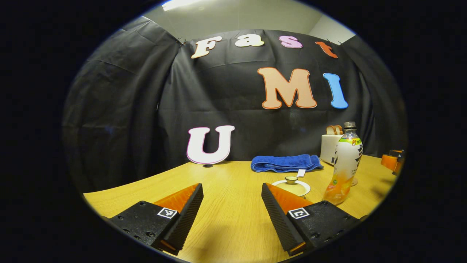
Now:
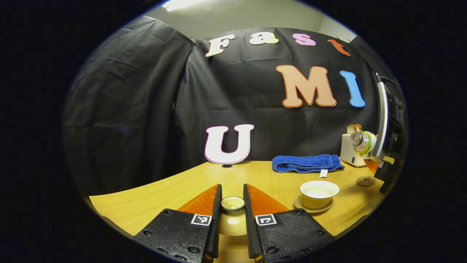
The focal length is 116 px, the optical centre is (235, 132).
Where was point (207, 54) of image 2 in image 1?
[193, 55]
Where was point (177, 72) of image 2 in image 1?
[163, 73]
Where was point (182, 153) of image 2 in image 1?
[165, 154]
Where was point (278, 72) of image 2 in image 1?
[259, 74]
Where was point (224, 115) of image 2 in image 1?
[206, 117]
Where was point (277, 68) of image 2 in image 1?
[259, 70]
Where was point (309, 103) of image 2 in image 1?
[289, 104]
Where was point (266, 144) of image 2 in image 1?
[246, 145]
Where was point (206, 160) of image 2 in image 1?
[188, 160]
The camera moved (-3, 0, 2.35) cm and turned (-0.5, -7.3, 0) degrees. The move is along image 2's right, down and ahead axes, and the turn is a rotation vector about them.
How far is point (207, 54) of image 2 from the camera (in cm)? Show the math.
In image 1: (193, 55)
Lens distortion: too large to triangulate
Estimated depth ≈ 83.0 cm
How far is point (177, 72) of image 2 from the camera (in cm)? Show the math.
In image 1: (163, 73)
Lens distortion: too large to triangulate
Estimated depth ≈ 75.3 cm
